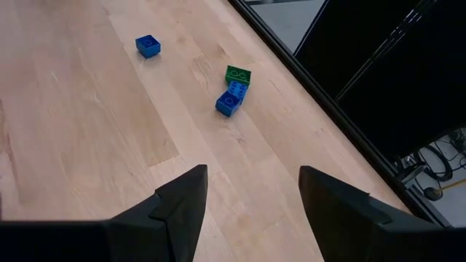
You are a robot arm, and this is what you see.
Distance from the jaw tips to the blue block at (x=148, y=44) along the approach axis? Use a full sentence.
Only counting the approach direction, the blue block at (x=148, y=44) is forward of the fingertip plane by 36.0 cm.
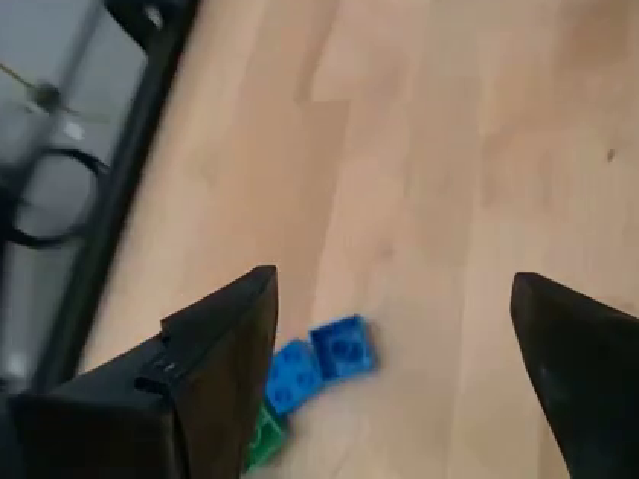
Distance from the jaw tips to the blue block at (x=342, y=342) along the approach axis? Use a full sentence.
Only counting the approach direction, the blue block at (x=342, y=342) is forward of the fingertip plane by 14.6 cm.
